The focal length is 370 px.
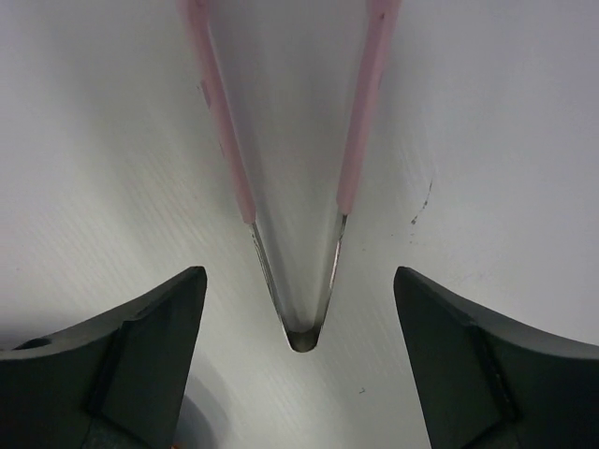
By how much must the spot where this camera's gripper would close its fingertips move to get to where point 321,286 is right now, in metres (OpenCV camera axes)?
(0.011, 0.012, 0.046)

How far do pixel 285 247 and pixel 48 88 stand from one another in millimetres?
119

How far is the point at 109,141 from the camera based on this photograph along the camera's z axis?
15.4cm

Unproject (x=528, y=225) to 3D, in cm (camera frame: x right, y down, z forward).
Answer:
(11.7, -0.1, 18.9)

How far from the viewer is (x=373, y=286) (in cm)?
19.8

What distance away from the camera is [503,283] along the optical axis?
204mm

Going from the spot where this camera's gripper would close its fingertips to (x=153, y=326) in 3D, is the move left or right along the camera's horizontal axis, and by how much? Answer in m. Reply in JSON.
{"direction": "left", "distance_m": 0.039}

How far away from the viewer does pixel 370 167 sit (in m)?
0.168

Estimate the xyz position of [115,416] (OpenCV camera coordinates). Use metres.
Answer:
(-0.041, 0.041, 0.080)

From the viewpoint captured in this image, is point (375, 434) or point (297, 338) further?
point (375, 434)

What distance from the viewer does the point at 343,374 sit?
22.6 centimetres

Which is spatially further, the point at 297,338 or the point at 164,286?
the point at 297,338

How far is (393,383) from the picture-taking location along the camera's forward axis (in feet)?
0.765

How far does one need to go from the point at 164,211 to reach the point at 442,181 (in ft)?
0.431

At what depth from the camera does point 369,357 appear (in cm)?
22.2

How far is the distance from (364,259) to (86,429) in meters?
0.143

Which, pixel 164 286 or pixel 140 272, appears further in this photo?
pixel 140 272

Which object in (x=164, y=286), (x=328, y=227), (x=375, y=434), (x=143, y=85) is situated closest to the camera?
(x=164, y=286)

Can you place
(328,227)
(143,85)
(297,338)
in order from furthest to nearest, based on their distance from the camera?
(297,338) → (328,227) → (143,85)

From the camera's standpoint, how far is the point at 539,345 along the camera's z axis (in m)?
0.071

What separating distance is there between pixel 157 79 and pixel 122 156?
3.7 cm

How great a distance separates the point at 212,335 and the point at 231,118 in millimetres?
119

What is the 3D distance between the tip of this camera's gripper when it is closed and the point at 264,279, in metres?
0.046

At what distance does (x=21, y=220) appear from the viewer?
6.52 inches

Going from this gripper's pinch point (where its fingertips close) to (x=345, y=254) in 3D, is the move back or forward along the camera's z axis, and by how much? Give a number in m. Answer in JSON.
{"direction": "forward", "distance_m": 0.039}

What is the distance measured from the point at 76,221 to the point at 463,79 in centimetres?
18.4

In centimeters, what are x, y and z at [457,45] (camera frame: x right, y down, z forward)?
(6.3, -7.5, 14.8)
